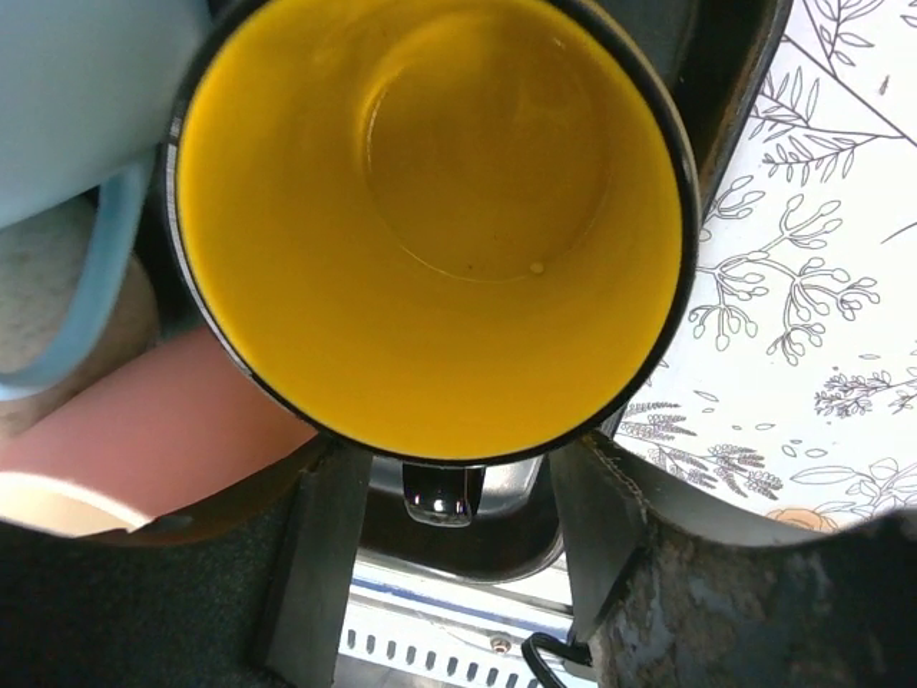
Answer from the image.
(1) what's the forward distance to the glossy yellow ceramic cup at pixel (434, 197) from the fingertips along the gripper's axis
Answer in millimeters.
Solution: The glossy yellow ceramic cup at pixel (434, 197): 55 mm.
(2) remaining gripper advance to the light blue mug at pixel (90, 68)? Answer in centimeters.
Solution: Around 3.9 cm to go.
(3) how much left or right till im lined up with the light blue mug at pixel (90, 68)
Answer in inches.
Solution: From here, 3.1 in to the left.
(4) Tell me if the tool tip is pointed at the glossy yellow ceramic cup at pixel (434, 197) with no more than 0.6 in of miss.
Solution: no
